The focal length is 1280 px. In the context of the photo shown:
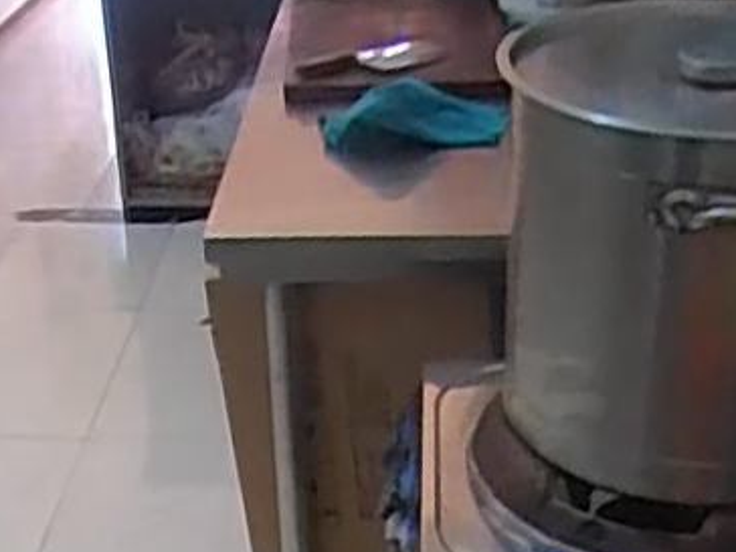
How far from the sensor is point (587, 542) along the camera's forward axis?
1.13 m

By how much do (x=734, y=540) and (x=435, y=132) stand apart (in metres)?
0.88

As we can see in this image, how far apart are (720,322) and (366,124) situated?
811 mm

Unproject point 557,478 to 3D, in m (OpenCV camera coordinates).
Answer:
(0.171, 0.183, 1.151)

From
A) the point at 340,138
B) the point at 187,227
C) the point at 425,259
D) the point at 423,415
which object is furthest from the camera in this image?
the point at 187,227

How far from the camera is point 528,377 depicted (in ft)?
3.69

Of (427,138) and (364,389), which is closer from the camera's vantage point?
(364,389)

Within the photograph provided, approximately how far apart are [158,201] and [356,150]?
4.059 ft

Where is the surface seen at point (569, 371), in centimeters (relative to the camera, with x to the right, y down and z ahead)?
(16.9, 8.0, 107.6)

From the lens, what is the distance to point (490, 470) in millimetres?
1234

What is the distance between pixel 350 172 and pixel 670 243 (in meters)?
0.79

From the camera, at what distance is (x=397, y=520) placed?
1.25 meters

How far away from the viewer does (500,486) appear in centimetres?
121.4

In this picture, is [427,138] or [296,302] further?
[427,138]

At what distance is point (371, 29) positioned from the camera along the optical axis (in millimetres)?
2017

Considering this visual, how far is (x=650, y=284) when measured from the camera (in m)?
1.08

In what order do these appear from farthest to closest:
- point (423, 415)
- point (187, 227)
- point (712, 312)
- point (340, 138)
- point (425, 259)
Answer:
point (187, 227), point (340, 138), point (425, 259), point (423, 415), point (712, 312)

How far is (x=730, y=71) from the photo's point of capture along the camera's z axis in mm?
1080

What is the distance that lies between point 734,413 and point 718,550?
124 millimetres

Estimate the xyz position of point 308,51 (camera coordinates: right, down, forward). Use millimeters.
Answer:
(-89, -332, 1943)

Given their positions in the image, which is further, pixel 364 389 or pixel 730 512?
pixel 364 389

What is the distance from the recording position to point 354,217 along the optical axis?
185.4 centimetres

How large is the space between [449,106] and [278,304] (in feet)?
1.44
